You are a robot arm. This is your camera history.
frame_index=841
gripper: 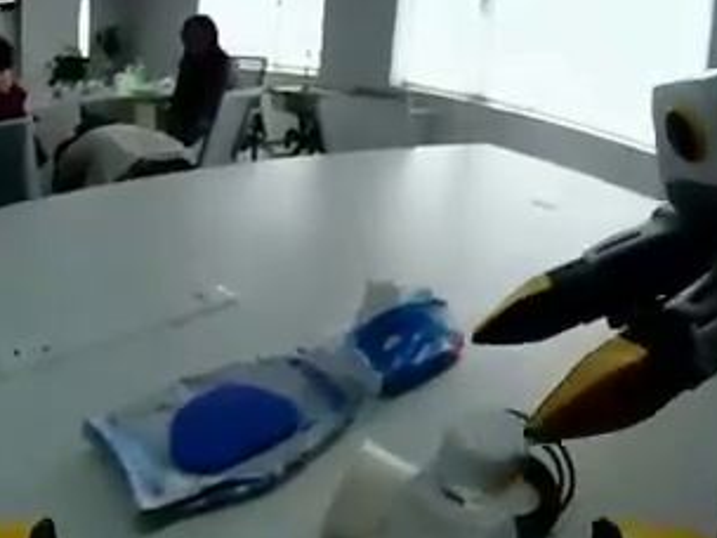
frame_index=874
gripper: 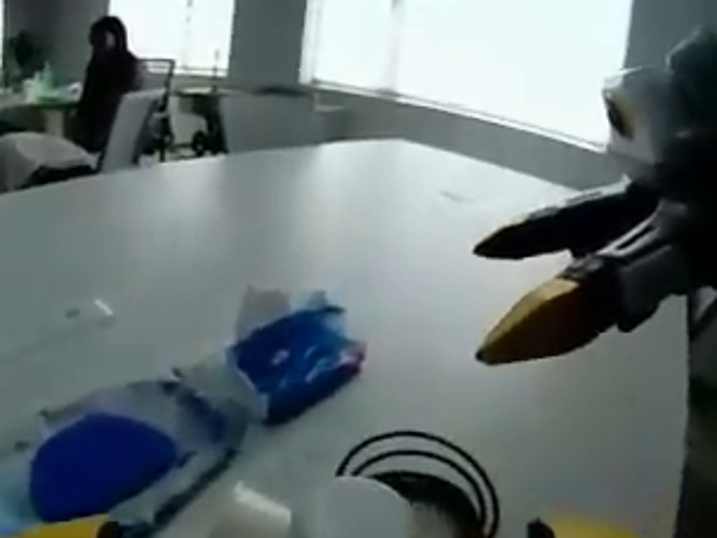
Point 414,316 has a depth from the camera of 0.554 m.
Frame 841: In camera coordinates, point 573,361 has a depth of 0.497 m.
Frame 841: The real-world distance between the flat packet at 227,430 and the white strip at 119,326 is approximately 0.228 m.
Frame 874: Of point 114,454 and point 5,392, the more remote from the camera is point 5,392.
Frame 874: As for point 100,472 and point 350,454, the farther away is point 350,454.
